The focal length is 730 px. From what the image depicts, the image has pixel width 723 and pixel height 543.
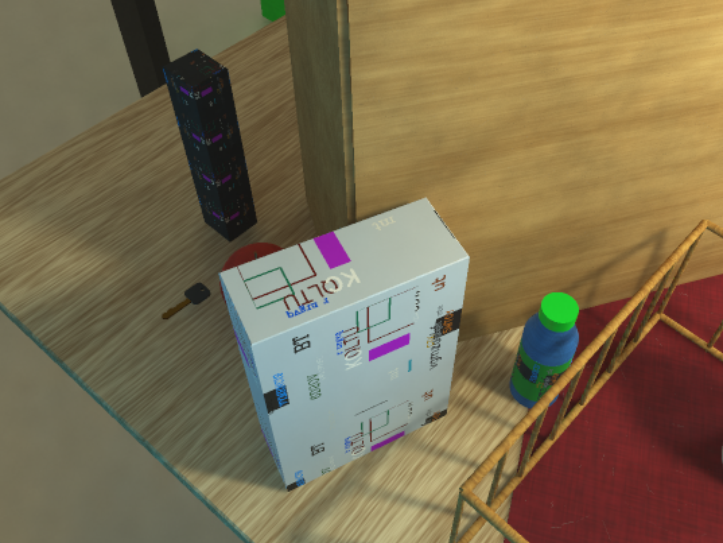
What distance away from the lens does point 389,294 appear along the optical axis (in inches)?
18.58

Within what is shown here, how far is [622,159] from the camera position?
55.6cm

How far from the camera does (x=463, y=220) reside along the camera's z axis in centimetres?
56.4

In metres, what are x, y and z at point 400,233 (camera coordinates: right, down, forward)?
(0.027, -0.026, 0.495)

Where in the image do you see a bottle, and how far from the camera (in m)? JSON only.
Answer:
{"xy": [544, 348], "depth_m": 0.588}

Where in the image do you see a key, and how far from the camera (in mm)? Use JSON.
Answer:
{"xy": [191, 297], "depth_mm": 747}

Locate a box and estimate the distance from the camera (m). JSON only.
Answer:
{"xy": [350, 337], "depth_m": 0.490}

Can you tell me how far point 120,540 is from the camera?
149.3cm

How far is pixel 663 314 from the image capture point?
0.710 meters

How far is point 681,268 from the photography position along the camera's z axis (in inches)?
25.66

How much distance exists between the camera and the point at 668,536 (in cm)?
59.0

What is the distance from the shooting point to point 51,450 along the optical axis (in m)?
1.611

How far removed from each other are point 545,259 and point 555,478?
18.8 centimetres

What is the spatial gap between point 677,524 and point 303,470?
31.1 centimetres

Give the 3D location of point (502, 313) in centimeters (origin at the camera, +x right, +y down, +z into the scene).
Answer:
(13.5, 4.0, 69.0)
